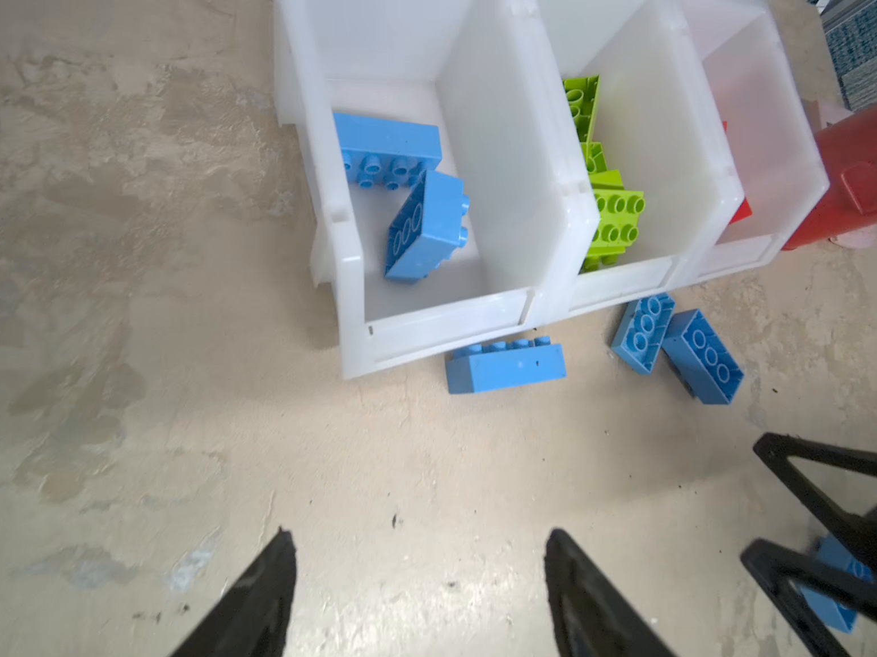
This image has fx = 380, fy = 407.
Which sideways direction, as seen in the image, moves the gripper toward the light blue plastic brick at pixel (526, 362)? right
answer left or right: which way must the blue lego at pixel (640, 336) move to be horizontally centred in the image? left
